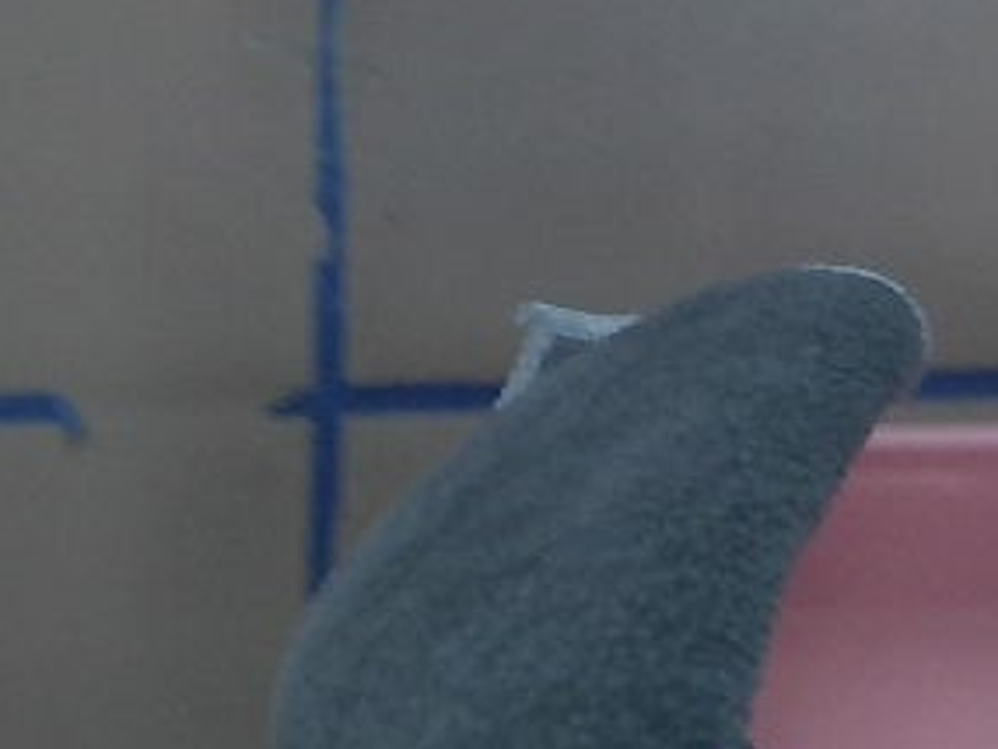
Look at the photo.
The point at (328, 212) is 0.0 centimetres above the work surface.
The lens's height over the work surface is 49.6 centimetres.
